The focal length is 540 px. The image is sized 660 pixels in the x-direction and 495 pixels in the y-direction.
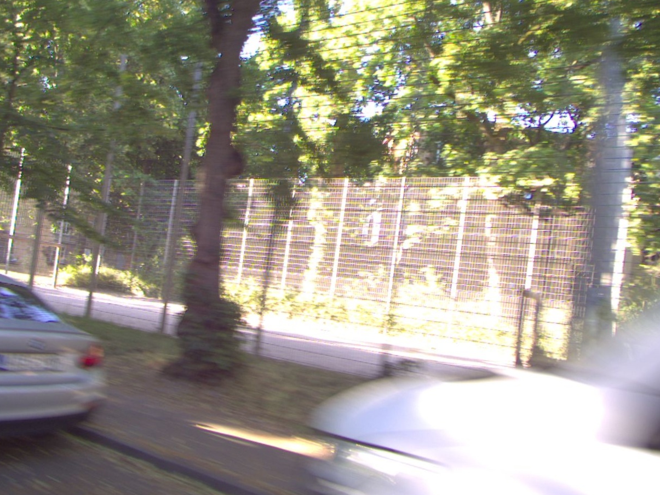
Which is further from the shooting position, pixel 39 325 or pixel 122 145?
pixel 122 145

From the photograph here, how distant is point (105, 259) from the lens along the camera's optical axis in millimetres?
12389

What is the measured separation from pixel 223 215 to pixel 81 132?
19.6 ft

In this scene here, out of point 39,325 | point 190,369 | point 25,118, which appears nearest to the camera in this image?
point 39,325

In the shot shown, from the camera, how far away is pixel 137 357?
8.27 m

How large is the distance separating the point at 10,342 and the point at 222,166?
13.1 feet

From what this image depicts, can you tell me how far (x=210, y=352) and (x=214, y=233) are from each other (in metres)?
1.56

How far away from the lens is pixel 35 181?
39.2ft

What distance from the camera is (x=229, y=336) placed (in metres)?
7.33

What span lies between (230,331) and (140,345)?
9.14 ft

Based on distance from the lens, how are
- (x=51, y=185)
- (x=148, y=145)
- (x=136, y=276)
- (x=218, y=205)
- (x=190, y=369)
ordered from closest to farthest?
(x=190, y=369) → (x=218, y=205) → (x=51, y=185) → (x=148, y=145) → (x=136, y=276)

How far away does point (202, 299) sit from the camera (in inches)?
282

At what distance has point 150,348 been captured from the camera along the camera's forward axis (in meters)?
8.86

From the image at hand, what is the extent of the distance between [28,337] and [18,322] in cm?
30

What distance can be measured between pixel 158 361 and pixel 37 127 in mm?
5566

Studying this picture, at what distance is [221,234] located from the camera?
289 inches

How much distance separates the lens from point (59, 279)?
27.3 m

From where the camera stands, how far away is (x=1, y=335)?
360 cm

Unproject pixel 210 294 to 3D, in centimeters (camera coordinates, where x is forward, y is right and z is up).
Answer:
(724, -164, -62)

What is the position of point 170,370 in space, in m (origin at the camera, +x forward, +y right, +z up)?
(7.24, -2.22, -1.64)

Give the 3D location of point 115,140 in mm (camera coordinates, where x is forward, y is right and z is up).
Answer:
(12401, -4988, 2379)

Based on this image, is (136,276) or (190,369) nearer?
(190,369)
